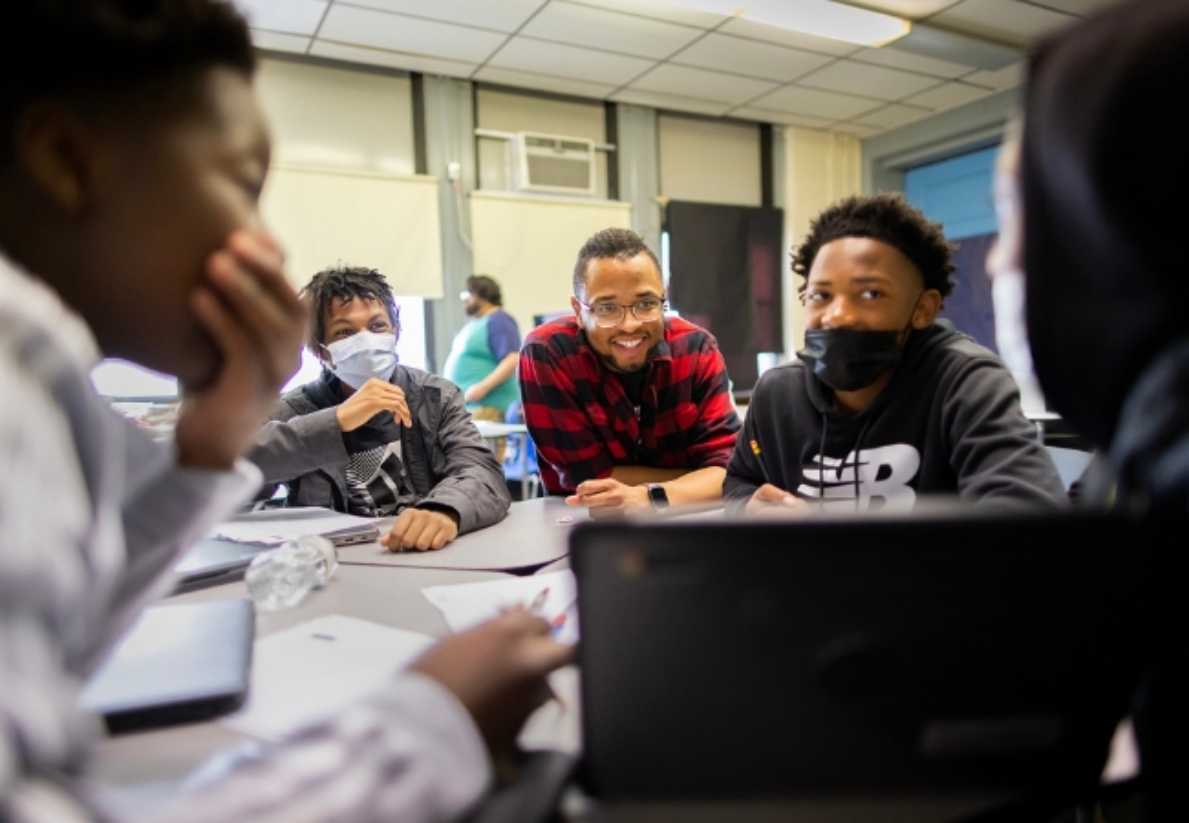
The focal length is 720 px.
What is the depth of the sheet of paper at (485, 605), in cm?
93.9
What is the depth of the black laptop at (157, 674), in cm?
68.9
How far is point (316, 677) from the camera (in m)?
0.736
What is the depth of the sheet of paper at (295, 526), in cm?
135.6
